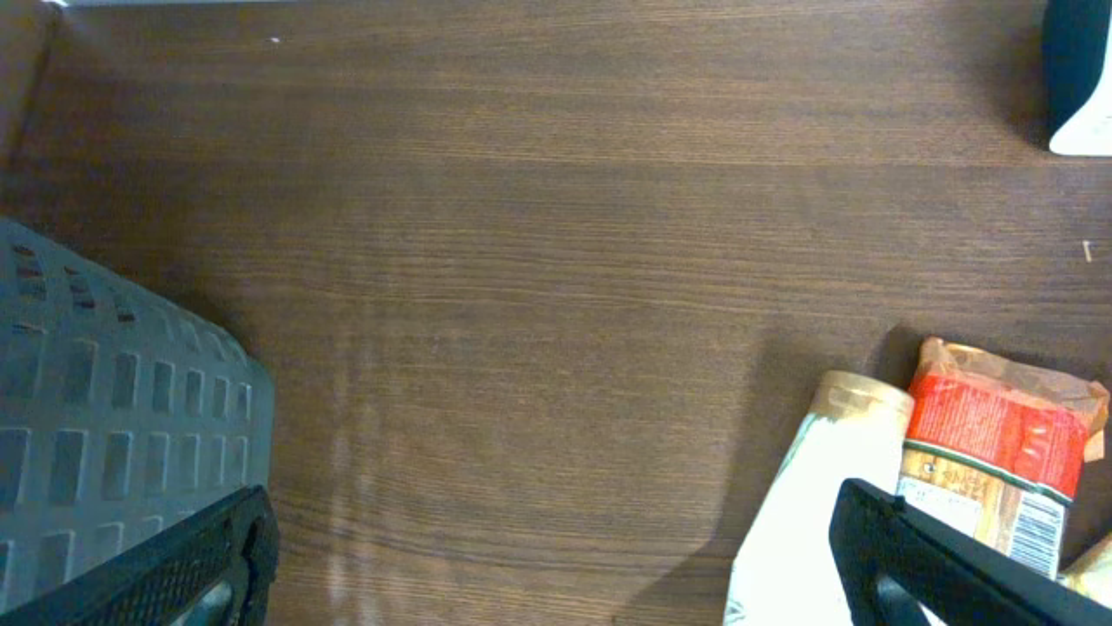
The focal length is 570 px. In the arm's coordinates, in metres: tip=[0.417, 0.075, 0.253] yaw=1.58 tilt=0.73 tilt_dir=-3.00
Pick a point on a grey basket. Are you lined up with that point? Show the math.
Grey basket: at (136, 393)
Going straight down, the gripper lands at: (608, 482)
Gap right in the picture ≈ -0.204 m
Gap up in the picture ≈ 0.038 m
Picture right, in the arm's axes = (cos(yaw), sin(yaw)) = (cos(1.58), sin(1.58)) = (-0.009, 1.000)
Picture up, in the arm's axes = (-sin(yaw), cos(yaw)) = (-1.000, -0.009)
Move = gap right * picture right + gap up * picture up = -0.204 * (-0.009, 1.000) + 0.038 * (-1.000, -0.009) = (-0.036, -0.204) m
Goal = tip + move = (0.417, 0.075) + (-0.036, -0.204) = (0.381, -0.129) m
Length of the move = sqrt((-0.036)^2 + (-0.204)^2) = 0.207 m
Lined up (within 0.02 m)? 0.207 >= 0.02, so no
